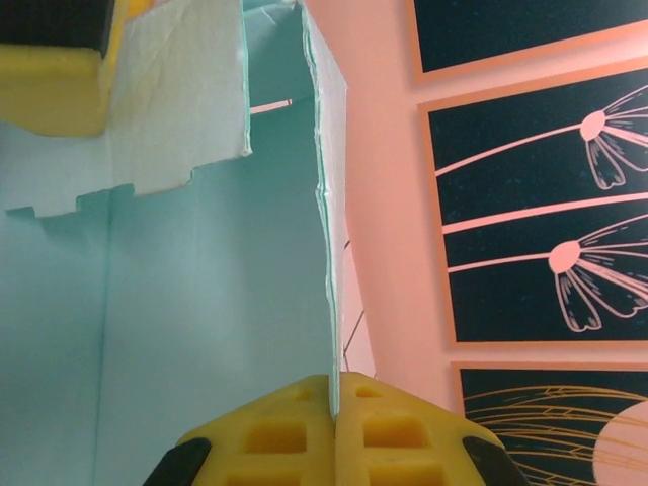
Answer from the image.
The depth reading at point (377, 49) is 0.453 m.
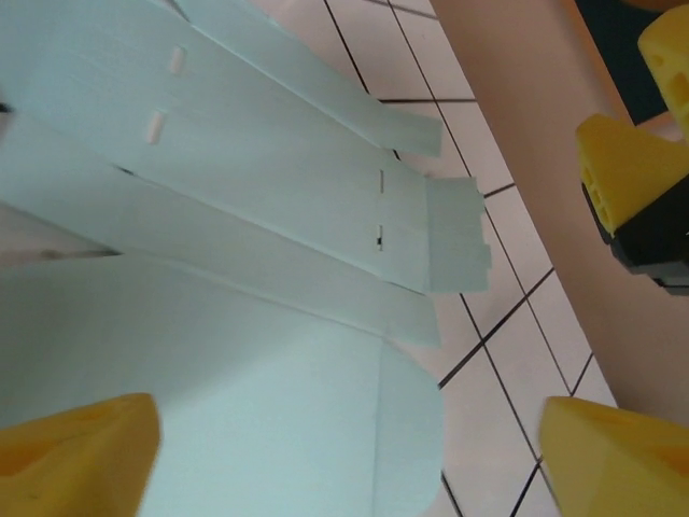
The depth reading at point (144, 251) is 0.174 m.
